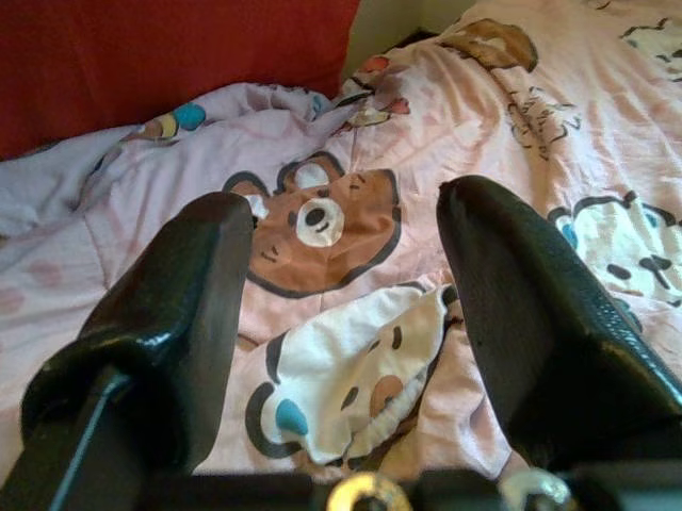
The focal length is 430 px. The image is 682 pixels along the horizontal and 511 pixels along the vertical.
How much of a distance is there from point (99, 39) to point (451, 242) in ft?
1.32

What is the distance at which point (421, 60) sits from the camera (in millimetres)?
707

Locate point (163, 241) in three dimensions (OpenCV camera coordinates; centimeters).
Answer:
(-2.8, -0.2, 6.9)

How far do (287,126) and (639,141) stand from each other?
476 millimetres

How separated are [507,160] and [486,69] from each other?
0.22 m

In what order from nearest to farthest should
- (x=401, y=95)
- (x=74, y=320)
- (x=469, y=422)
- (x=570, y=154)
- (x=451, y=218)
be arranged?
(x=451, y=218), (x=469, y=422), (x=74, y=320), (x=570, y=154), (x=401, y=95)

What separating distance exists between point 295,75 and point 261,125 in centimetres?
13.0

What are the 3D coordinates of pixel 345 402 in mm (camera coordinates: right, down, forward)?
(7, 109, 309)

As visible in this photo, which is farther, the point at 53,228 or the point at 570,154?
the point at 570,154

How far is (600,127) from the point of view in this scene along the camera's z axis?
1.925ft

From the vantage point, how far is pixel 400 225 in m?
0.46

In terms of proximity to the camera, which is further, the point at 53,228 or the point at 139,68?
the point at 139,68

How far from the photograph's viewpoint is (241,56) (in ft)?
1.68

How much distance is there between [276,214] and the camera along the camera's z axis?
457 mm

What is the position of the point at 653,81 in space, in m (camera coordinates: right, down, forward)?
(0.504, -0.268, 0.676)

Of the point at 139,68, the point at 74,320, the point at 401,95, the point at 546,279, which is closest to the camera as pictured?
the point at 546,279

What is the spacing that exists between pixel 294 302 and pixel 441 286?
0.14 meters

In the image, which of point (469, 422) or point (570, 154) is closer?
point (469, 422)

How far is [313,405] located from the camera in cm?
30.4

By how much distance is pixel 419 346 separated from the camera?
302 millimetres

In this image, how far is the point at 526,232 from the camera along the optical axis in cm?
6.9

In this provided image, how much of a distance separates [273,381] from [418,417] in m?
0.10

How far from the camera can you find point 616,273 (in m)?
0.43
